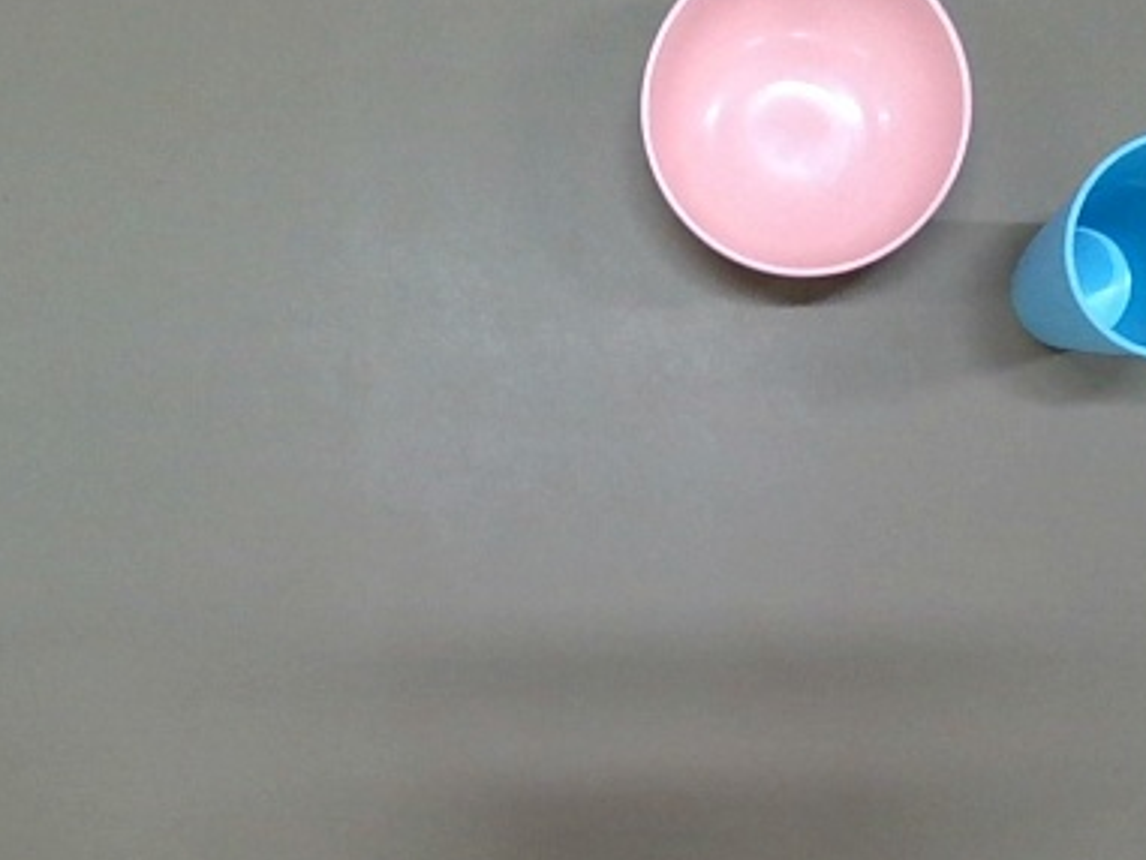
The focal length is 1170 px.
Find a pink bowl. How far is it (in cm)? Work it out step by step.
Location: (804, 91)
Edges: (642, 106), (970, 106)
Size in pixels = 970 − 642 = 328 px
Real size ≈ 13.5 cm
Depth = focal length × real size ÷ size in pixels = 1170 × 13.5 ÷ 328 = 48.2 cm
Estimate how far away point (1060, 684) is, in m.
0.554
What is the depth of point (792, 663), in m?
0.554
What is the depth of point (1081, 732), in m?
0.556
